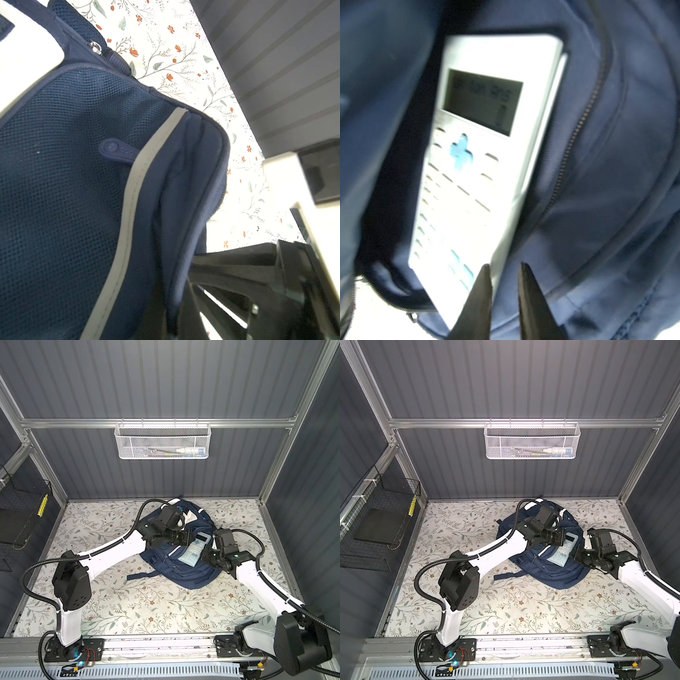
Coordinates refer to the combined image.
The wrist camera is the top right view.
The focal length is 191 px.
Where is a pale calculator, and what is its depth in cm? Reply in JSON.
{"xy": [478, 147], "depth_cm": 11.0}
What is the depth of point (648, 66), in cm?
8.1
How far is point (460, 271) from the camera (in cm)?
12.9
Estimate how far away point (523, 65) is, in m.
0.087
